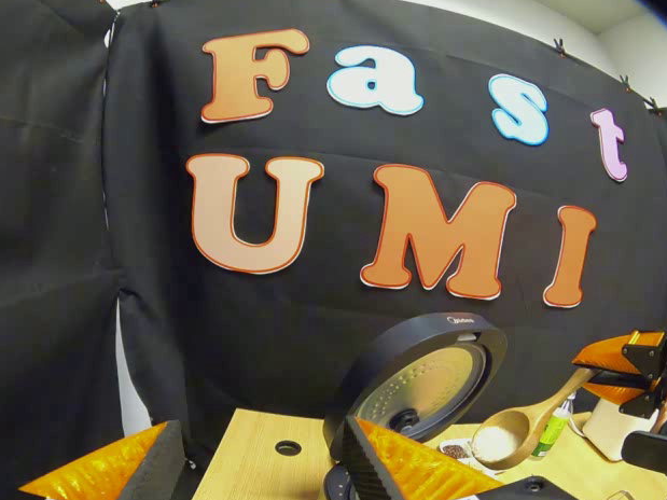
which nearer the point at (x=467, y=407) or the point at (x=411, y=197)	point at (x=467, y=407)
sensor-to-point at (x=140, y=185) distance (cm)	80.1
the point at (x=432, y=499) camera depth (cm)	7.7
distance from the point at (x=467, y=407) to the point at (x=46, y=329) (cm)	79.8
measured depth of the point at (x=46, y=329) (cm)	50.4
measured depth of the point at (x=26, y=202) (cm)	46.6
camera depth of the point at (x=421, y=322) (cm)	35.1
